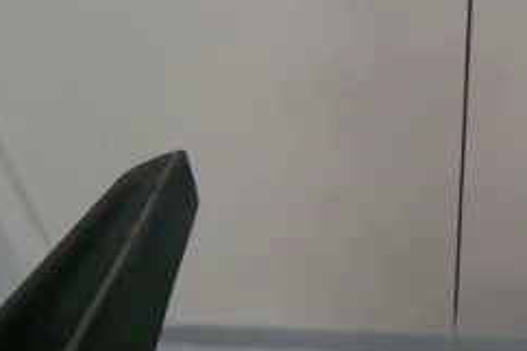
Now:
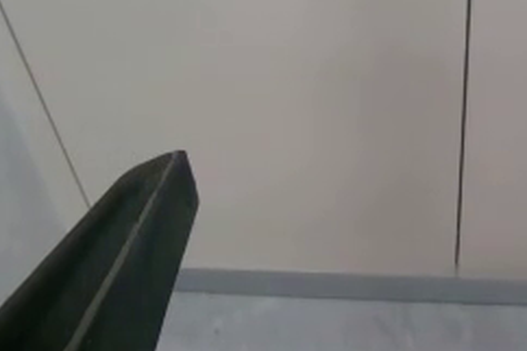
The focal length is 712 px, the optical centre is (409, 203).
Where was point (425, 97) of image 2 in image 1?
[420, 152]
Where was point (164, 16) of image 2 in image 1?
[132, 68]
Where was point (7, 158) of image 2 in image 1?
out of view
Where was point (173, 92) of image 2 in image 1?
[144, 147]
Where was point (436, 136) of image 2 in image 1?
[432, 192]
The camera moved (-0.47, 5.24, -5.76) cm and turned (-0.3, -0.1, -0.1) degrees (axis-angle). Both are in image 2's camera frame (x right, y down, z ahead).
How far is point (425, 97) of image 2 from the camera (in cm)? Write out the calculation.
Match in image 1: (420, 152)
Lens distortion: small
Corrected for the turn = (420, 152) rotated by (0.3, 0.1, 0.1) degrees = (421, 148)
Disparity in y = 148 − 97 = 51 px
Pixels from centre = 148 − 203 = -55 px
Depth = (focal length × move down − pixels from centre × move ahead) / disparity = (712 × 5.24 − (-55) × (-5.76)) / 51 = (3730.88 − 316.8) / 51 = 3414.08 / 51 = 66.9 cm
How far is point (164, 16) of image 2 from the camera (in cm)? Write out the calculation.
Match in image 1: (132, 68)
Lens distortion: small
Corrected for the turn = (132, 68) rotated by (0.3, 0.1, 0.1) degrees = (133, 64)
Disparity in y = 64 − 16 = 48 px
Pixels from centre = 64 − 203 = -139 px
Depth = (focal length × move down − pixels from centre × move ahead) / disparity = (712 × 5.24 − (-139) × (-5.76)) / 48 = (3730.88 − 800.64) / 48 = 2930.24 / 48 = 61.0 cm
